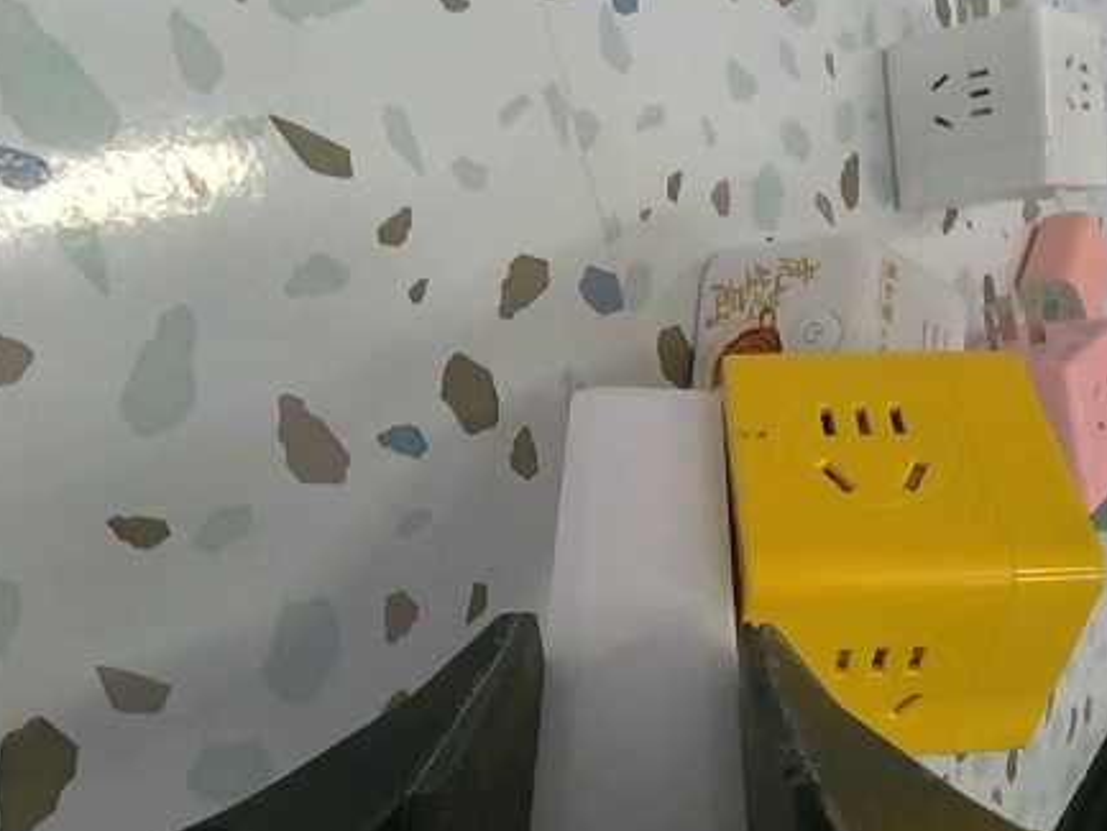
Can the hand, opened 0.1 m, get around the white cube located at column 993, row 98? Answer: Yes.
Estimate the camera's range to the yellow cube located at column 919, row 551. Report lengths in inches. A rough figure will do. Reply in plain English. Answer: Measured from the camera, the yellow cube located at column 919, row 551 is 6 in away.
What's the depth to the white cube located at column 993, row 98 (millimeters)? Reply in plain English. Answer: Looking through the camera, the white cube located at column 993, row 98 is about 334 mm away.
